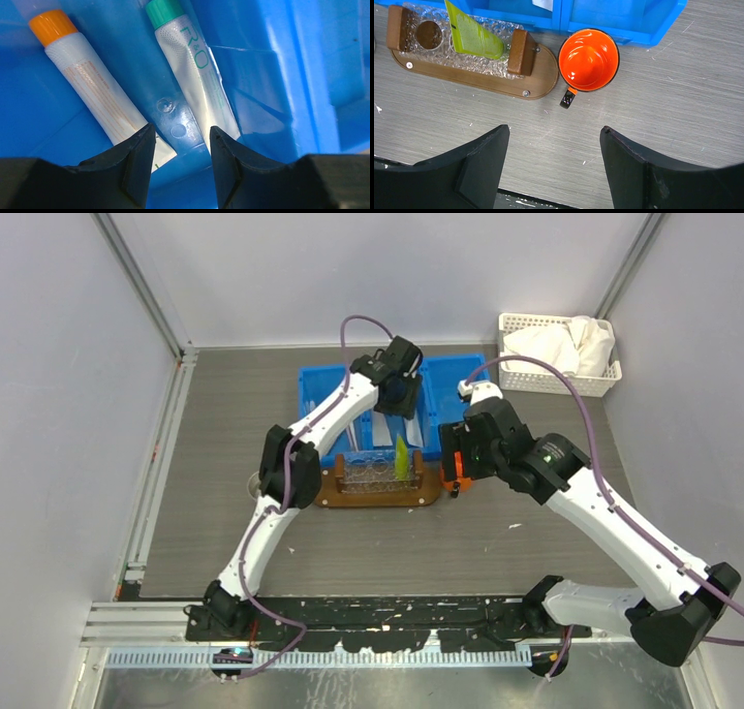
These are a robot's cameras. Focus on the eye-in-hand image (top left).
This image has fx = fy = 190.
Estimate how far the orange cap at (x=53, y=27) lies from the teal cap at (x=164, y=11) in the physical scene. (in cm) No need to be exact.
8 cm
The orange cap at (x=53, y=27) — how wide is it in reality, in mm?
27 mm
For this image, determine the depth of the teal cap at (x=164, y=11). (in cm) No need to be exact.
14 cm
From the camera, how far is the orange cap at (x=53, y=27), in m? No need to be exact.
0.14 m
